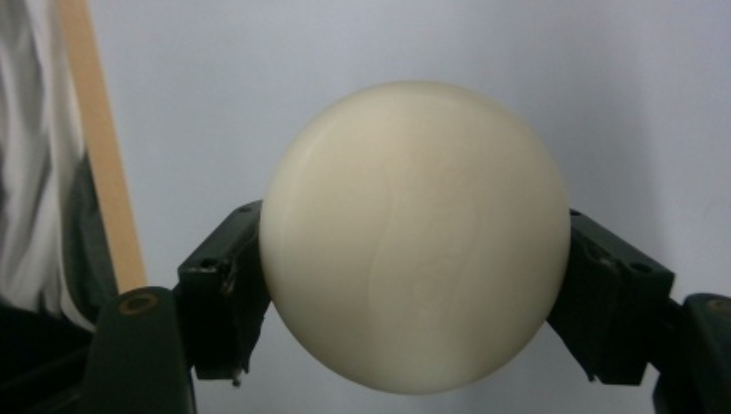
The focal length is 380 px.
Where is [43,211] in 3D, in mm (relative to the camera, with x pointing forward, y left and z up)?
(242, 209, -3)

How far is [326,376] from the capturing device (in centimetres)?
18.8

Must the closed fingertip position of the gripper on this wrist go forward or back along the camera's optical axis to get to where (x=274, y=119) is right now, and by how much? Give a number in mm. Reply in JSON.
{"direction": "forward", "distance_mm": 71}

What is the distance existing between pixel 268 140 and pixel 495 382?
6.35 inches

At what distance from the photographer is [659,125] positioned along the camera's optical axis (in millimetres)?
168

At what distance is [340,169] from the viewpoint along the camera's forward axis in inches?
2.60

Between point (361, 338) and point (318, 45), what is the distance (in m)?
0.15

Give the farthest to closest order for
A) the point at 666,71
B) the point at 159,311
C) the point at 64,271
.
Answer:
the point at 64,271, the point at 666,71, the point at 159,311

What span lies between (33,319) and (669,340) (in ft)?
1.18

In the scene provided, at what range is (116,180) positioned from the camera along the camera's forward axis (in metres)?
0.20

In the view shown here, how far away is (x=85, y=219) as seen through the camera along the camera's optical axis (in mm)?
241

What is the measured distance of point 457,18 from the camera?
6.82 inches

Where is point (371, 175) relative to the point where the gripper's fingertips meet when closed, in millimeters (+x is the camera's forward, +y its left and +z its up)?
(-47, 8, 12)

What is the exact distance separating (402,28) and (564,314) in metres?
0.15

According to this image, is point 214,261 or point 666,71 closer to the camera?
point 214,261

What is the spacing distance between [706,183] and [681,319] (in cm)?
14.8

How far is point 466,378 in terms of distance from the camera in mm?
68

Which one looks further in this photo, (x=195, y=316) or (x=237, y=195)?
(x=237, y=195)

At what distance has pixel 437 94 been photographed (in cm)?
7.0

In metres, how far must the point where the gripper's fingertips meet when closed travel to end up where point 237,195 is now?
0.10

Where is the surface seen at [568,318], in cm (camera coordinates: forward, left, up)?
(7.8, -4.3, -2.3)

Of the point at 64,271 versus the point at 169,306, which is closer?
the point at 169,306

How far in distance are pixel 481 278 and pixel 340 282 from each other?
0.03 m

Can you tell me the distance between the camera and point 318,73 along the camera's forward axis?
0.18 m

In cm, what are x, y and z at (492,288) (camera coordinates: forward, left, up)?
(6.6, -2.3, -1.5)

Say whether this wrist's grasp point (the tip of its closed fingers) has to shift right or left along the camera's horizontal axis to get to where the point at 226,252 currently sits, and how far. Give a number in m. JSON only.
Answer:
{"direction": "left", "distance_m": 0.034}

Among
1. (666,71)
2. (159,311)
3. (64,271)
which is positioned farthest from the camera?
(64,271)
